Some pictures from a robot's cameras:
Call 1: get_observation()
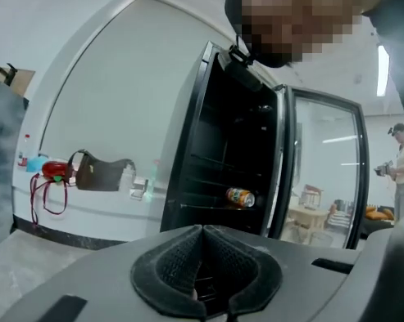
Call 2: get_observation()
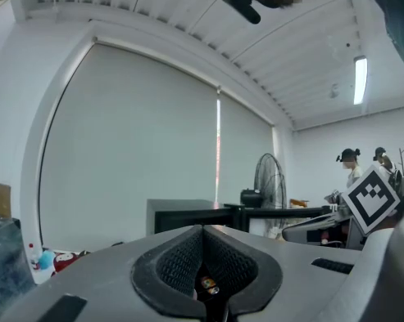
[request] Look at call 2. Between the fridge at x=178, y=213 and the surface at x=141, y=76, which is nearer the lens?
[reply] the fridge at x=178, y=213
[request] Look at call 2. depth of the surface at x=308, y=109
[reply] 2.402 m
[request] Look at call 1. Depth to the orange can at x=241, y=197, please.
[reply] 0.444 m
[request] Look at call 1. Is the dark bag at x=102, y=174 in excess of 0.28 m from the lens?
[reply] yep
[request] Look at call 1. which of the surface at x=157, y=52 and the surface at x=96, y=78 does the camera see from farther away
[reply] the surface at x=157, y=52
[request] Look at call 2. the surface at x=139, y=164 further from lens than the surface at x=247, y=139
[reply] nope
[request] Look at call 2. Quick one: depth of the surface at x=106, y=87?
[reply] 0.896 m
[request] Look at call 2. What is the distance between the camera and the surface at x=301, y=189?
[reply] 2.795 m
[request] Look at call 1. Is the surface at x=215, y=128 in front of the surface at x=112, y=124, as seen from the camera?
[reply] yep
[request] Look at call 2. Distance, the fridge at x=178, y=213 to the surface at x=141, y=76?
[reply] 1.430 m
